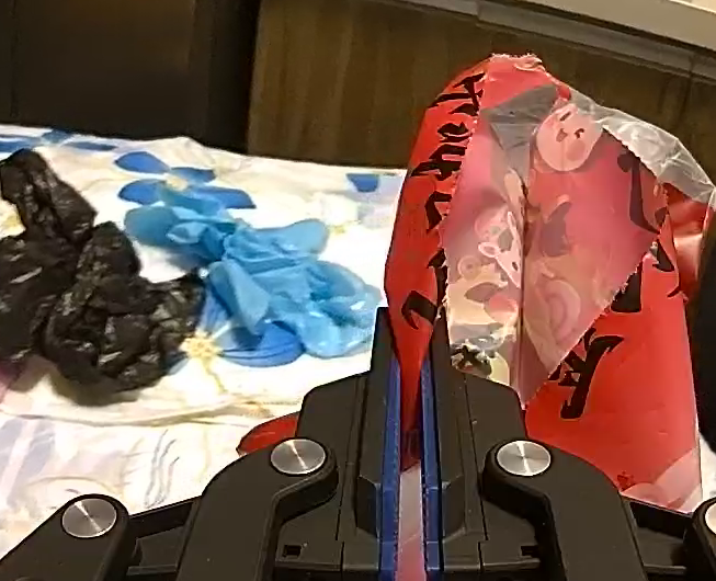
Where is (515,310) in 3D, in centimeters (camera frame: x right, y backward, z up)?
(3.0, -12.5, -0.4)

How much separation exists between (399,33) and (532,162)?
796 mm

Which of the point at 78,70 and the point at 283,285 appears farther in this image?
the point at 78,70

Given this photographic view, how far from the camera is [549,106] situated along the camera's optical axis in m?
0.136

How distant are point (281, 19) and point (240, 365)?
0.748 metres

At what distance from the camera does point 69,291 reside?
0.845 feet

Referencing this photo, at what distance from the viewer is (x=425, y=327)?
11.1cm

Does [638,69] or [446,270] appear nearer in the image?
[446,270]

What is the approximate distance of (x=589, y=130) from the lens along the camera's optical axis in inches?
5.19

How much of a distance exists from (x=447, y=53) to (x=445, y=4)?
0.217 feet

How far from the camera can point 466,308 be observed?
12.2cm

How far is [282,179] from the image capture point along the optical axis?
1.627ft

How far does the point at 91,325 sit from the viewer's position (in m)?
0.258

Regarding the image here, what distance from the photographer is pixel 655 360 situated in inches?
4.57

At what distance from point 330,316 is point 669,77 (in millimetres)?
669

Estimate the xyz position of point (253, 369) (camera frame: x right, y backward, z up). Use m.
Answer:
(-0.046, -0.291, -0.036)

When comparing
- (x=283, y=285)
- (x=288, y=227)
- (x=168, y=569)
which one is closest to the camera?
(x=168, y=569)
